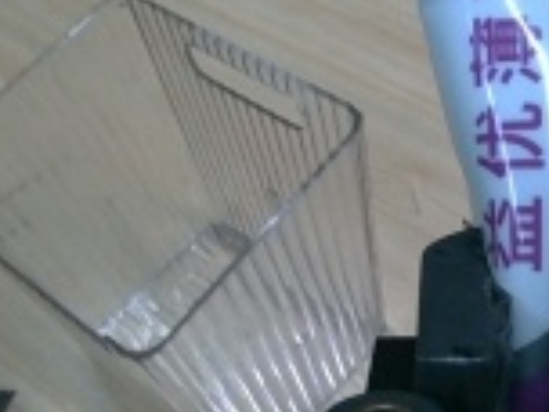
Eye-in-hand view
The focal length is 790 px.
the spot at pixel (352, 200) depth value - 24 cm
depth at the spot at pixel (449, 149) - 37 cm
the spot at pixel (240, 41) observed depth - 45 cm
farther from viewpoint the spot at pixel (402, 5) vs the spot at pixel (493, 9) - The spot at pixel (402, 5)
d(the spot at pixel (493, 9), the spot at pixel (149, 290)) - 29 cm
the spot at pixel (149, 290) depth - 36 cm
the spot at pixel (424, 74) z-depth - 40 cm
